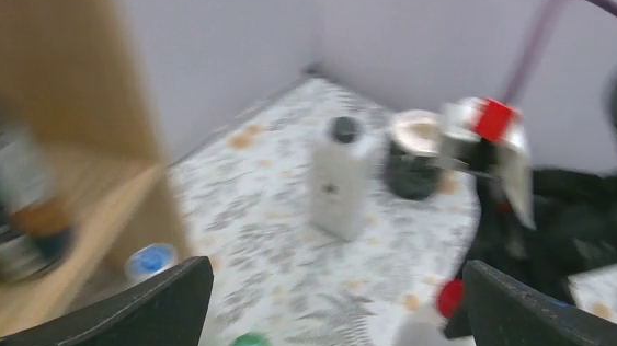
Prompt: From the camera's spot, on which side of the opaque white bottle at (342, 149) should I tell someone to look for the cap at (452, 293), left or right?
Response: Right.

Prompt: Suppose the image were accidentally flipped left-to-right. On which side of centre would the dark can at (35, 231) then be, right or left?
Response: Right.

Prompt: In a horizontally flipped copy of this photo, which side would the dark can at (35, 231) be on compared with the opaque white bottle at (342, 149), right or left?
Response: Right.

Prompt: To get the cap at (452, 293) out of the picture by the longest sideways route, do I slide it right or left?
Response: Left.

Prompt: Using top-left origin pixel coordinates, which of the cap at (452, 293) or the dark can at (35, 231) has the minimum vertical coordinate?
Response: The dark can.

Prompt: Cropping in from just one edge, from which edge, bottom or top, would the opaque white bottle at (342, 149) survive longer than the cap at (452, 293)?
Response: Bottom.

